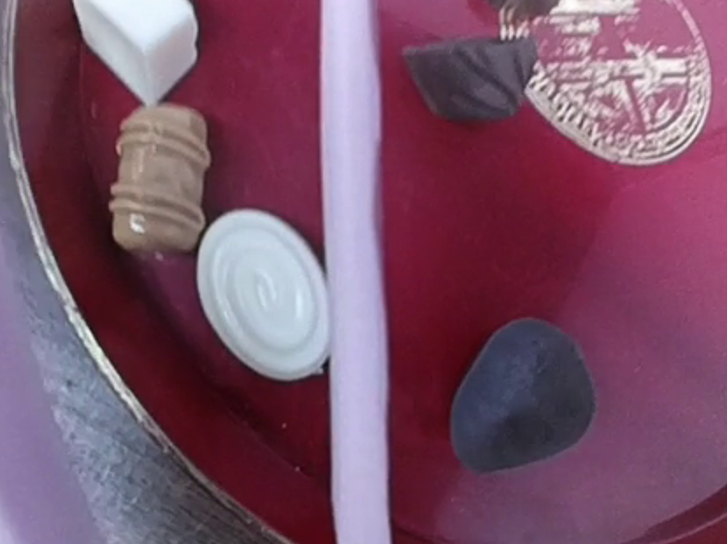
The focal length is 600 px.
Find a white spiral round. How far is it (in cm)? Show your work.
Location: (264, 293)
Opposite edges: (263, 211), (263, 374)
Apparent span = 374 - 211 = 163 px
Physical span: about 3.3 cm
Depth = focal length * physical span / apparent span = 600 * 3.3 / 163 = 12.1 cm
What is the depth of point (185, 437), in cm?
10.8
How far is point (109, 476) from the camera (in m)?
0.129
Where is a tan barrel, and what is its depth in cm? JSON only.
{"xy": [162, 178], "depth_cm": 11.3}
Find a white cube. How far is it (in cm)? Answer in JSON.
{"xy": [139, 27], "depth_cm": 10.1}
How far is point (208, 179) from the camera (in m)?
0.128
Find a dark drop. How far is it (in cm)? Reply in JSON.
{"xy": [525, 395], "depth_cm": 11.7}
